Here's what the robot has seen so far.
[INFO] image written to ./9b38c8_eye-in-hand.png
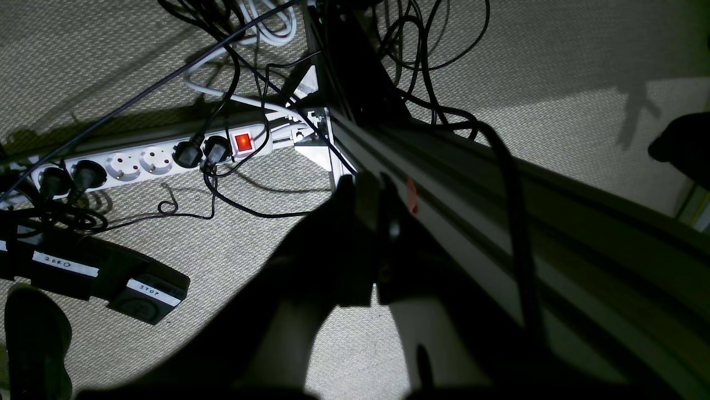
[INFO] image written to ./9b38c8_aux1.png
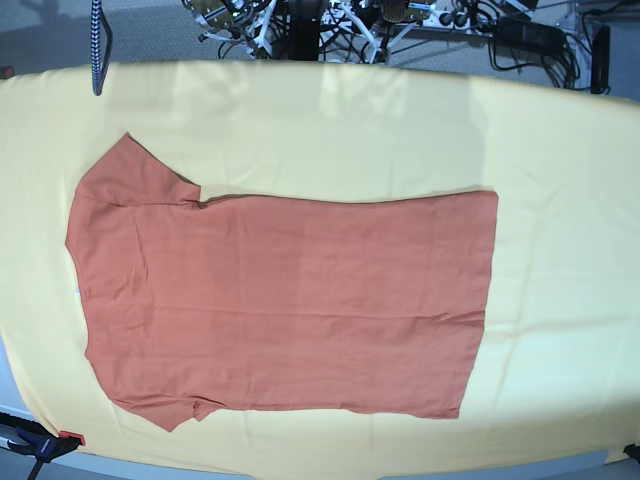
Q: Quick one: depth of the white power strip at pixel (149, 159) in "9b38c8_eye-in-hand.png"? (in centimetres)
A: approximately 44.8 cm
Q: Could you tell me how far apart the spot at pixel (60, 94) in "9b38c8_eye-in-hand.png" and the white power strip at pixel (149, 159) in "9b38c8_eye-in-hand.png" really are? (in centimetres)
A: approximately 17.7 cm
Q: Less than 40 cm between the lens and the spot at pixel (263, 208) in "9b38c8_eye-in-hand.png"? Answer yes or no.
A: no
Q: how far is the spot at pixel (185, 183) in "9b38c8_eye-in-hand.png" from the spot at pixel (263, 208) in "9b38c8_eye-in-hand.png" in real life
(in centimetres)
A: approximately 14.8 cm
